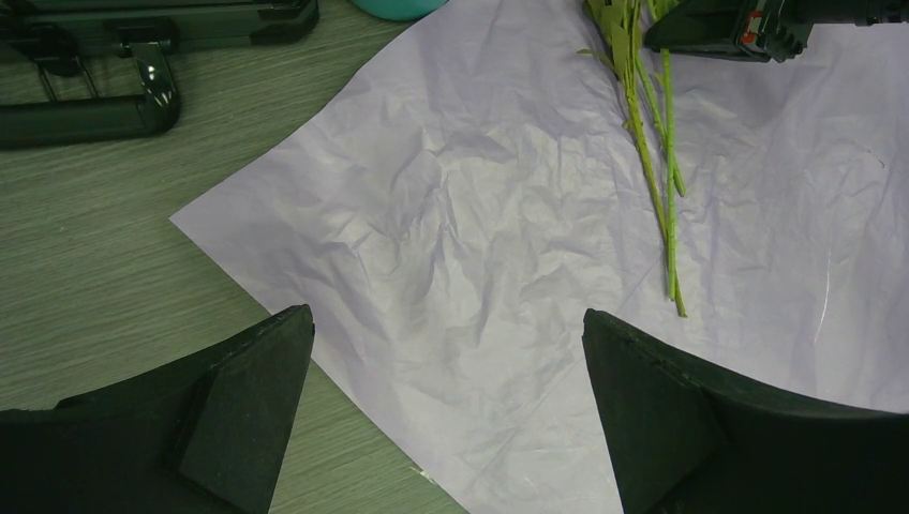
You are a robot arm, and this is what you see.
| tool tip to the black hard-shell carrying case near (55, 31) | 30.7 centimeters. |
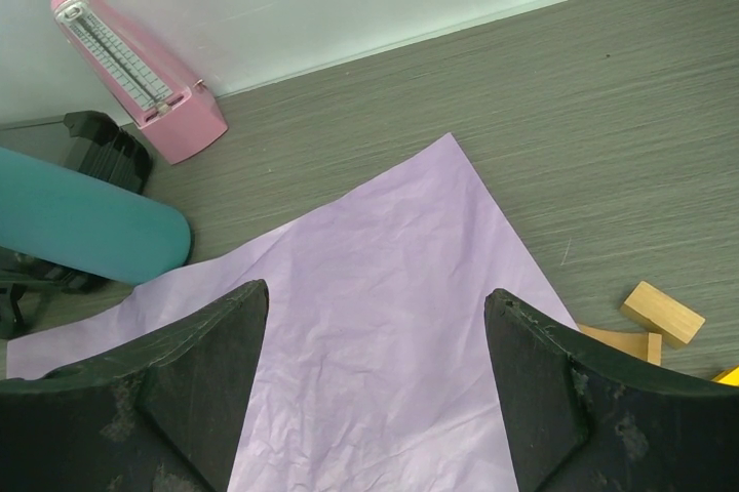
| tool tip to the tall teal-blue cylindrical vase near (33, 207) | 37.2 centimeters. |
